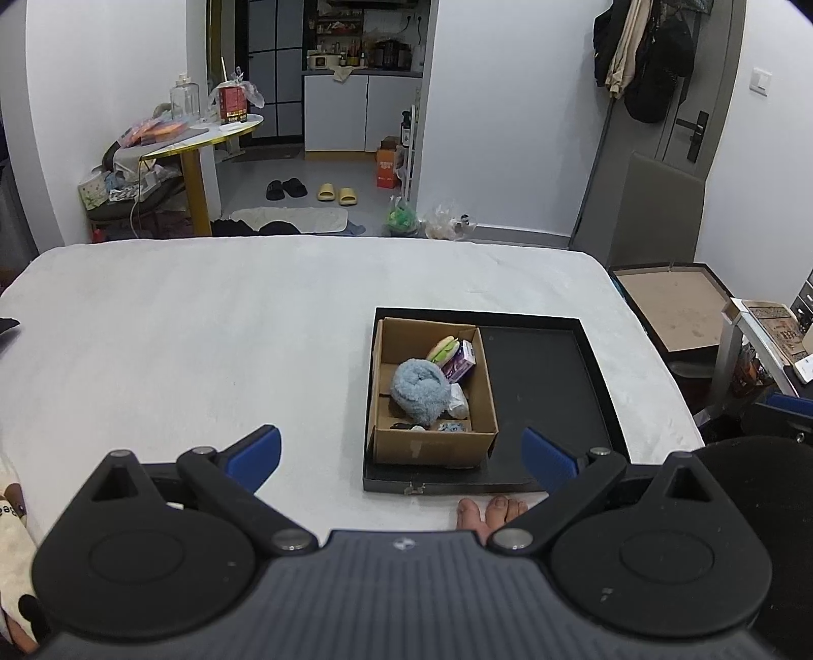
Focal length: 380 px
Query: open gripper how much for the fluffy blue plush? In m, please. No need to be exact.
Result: 0.09
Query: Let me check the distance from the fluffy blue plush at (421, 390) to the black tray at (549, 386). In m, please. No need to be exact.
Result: 0.25
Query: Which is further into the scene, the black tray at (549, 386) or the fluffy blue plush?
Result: black tray
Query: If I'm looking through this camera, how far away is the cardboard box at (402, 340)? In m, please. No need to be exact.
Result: 0.59
